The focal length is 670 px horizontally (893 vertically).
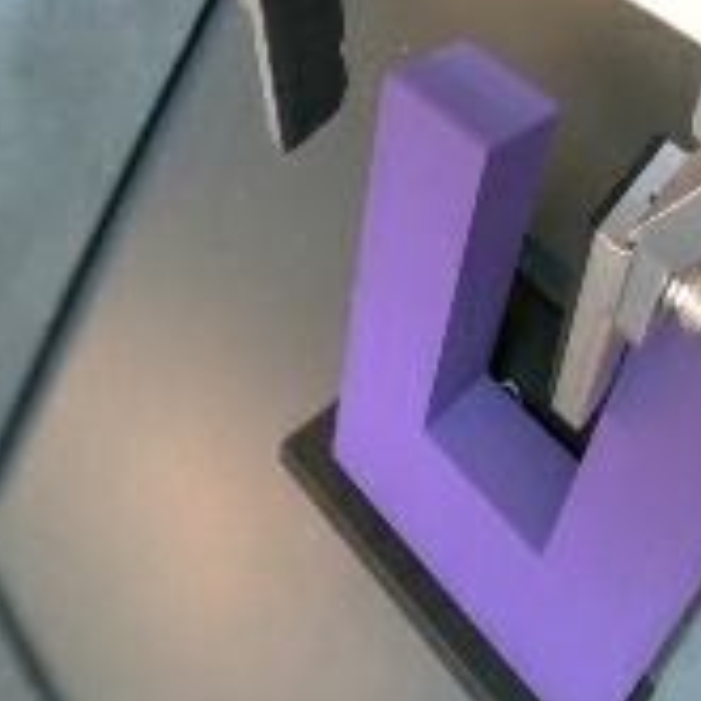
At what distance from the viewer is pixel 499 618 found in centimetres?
17.8

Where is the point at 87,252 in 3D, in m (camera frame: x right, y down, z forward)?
(-0.126, -0.035, 0.328)

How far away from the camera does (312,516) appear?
0.251 meters

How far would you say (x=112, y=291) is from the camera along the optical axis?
1.033 feet

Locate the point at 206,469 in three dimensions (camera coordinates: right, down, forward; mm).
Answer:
(-59, 37, 277)

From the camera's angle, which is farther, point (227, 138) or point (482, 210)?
point (227, 138)

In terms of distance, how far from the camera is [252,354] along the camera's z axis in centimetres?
27.3

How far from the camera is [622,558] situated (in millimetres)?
140

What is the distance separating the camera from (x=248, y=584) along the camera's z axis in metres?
0.260

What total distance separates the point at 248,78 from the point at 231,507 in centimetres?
13.8

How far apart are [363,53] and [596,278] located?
180 millimetres

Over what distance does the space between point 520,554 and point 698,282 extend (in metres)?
0.078

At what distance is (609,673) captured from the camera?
0.503 feet

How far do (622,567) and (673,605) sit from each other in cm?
1.2

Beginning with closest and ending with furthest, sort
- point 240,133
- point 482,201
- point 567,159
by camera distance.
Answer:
point 482,201
point 567,159
point 240,133

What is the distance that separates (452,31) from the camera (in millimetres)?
250

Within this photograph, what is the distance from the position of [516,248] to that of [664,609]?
7.4 centimetres

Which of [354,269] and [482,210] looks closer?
[482,210]

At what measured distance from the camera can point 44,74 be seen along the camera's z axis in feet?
0.976

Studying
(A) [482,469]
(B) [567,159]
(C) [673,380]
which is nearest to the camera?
(C) [673,380]

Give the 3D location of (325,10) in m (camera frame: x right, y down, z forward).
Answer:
(-0.005, -0.055, 0.144)

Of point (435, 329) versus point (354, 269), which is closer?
point (435, 329)
